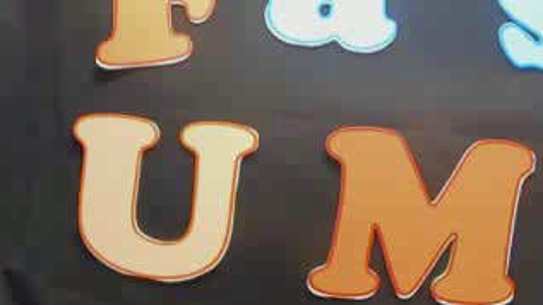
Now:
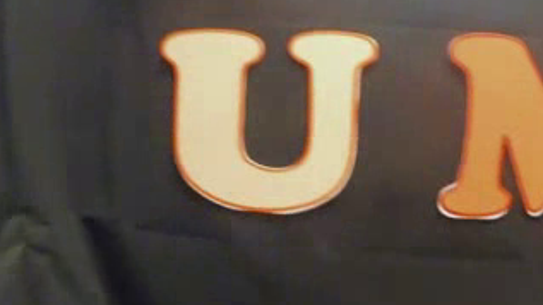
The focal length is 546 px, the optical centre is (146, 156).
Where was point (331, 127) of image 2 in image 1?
[211, 209]
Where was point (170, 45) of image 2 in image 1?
[80, 126]
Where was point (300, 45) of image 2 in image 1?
[191, 133]
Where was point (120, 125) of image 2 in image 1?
[35, 190]
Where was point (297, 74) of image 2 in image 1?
[186, 160]
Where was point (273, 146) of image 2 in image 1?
[160, 222]
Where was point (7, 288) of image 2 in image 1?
out of view
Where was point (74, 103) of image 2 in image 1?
out of view
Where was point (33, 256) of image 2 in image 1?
out of view
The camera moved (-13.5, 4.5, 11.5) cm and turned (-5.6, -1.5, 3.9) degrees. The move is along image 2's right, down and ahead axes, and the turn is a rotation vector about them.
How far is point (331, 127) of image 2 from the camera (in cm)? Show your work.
Match in image 1: (211, 209)
Lens distortion: too large to triangulate
Estimated depth ≈ 76.6 cm
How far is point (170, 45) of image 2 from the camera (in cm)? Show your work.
Match in image 1: (80, 126)
Lens distortion: too large to triangulate
Estimated depth ≈ 85.0 cm
